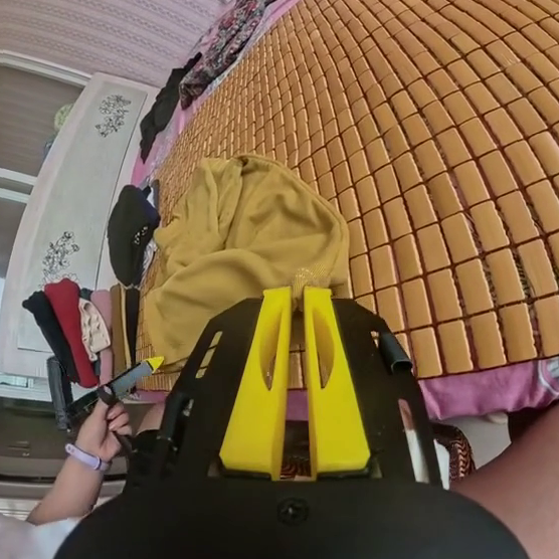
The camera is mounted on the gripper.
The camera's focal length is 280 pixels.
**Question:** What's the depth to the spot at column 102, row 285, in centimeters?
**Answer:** 105.4 centimeters

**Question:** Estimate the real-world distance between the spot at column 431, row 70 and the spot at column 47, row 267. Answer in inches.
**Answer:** 52.1 inches

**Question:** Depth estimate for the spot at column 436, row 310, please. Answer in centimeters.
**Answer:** 17.4 centimeters

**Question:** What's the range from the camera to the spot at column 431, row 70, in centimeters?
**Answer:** 19.9 centimeters

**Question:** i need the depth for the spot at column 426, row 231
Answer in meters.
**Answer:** 0.190 meters

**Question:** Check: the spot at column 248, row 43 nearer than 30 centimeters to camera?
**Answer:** nope

